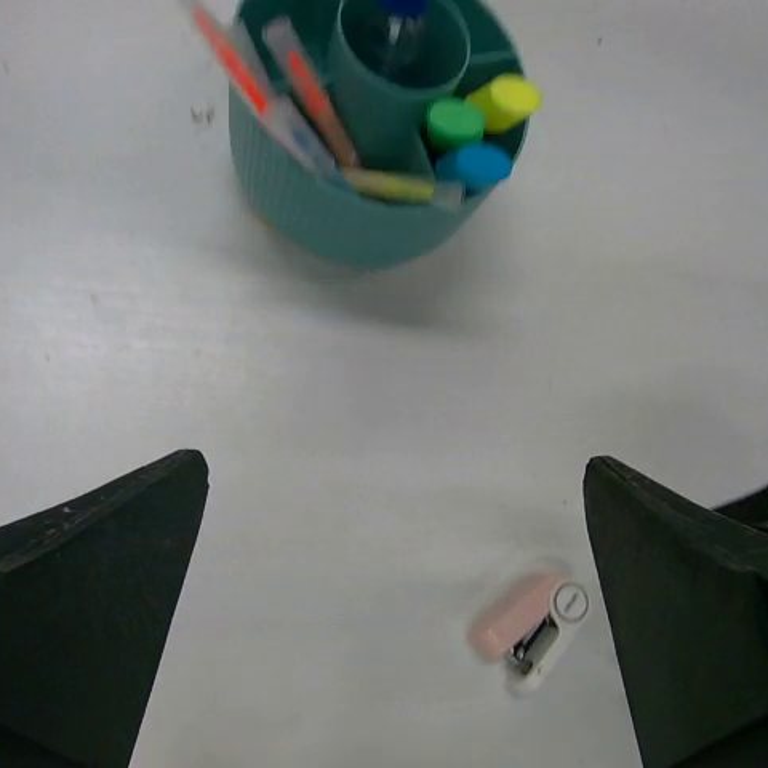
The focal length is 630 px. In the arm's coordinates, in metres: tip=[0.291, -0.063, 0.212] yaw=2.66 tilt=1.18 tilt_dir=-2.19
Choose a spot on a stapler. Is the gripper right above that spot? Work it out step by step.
Stapler: at (532, 623)
Where the gripper would land: (283, 521)
Error right in the image: about 0.134 m
Error up in the image: about -0.053 m
Image right, in the arm's axes = (cos(yaw), sin(yaw)) = (cos(2.66), sin(2.66)) = (-0.886, 0.463)
Image up, in the arm's axes = (-sin(yaw), cos(yaw)) = (-0.463, -0.886)
Move = error right * image right + error up * image up = 0.134 * (-0.886, 0.463) + (-0.053) * (-0.463, -0.886) = (-0.094, 0.109) m
New position = tip + move = (0.291, -0.063) + (-0.094, 0.109) = (0.197, 0.046) m
Length of the move = sqrt((-0.094)^2 + 0.109^2) = 0.144 m
Lined up (within 0.02 m)? 0.144 >= 0.02, so no
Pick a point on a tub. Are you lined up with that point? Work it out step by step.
Tub: at (341, 226)
Where the gripper would land: (283, 521)
Error right in the image: about 0.008 m
Error up in the image: about 0.131 m
Image right, in the arm's axes = (cos(yaw), sin(yaw)) = (cos(2.66), sin(2.66)) = (-0.886, 0.463)
Image up, in the arm's axes = (-sin(yaw), cos(yaw)) = (-0.463, -0.886)
Move = error right * image right + error up * image up = 0.008 * (-0.886, 0.463) + 0.131 * (-0.463, -0.886) = (-0.068, -0.112) m
New position = tip + move = (0.291, -0.063) + (-0.068, -0.112) = (0.223, -0.175) m
Length of the move = sqrt((-0.068)^2 + (-0.112)^2) = 0.131 m
Lined up (within 0.02 m)? 0.131 >= 0.02, so no
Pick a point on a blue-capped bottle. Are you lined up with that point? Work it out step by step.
Blue-capped bottle: at (396, 24)
Where the gripper would land: (283, 521)
Error right in the image: about 0.023 m
Error up in the image: about 0.217 m
Image right, in the arm's axes = (cos(yaw), sin(yaw)) = (cos(2.66), sin(2.66)) = (-0.886, 0.463)
Image up, in the arm's axes = (-sin(yaw), cos(yaw)) = (-0.463, -0.886)
Move = error right * image right + error up * image up = 0.023 * (-0.886, 0.463) + 0.217 * (-0.463, -0.886) = (-0.121, -0.182) m
New position = tip + move = (0.291, -0.063) + (-0.121, -0.182) = (0.170, -0.245) m
Length of the move = sqrt((-0.121)^2 + (-0.182)^2) = 0.219 m
Lined up (within 0.02 m)? 0.219 >= 0.02, so no
